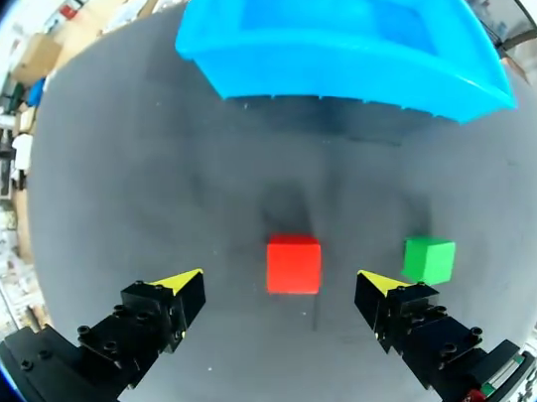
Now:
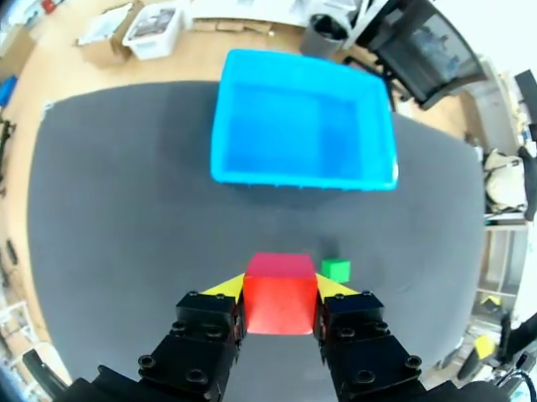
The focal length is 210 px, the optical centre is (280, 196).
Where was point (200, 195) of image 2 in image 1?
[190, 120]
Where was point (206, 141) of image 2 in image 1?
hidden
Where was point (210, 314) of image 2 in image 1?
on the gripper
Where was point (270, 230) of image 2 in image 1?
[314, 177]
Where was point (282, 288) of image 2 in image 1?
moved
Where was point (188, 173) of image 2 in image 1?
[176, 93]
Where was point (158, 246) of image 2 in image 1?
[130, 208]
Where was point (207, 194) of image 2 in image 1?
[203, 117]
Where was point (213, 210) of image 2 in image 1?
[211, 143]
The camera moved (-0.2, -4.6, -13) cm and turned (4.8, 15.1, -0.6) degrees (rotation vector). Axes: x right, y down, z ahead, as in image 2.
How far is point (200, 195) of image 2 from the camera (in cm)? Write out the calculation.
Same point in image 1: (190, 120)
Lens distortion: too large to triangulate
Depth ≈ 25.6 cm
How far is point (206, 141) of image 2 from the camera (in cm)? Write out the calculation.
Same point in image 1: hidden, so can't triangulate
Depth ≈ 26.5 cm
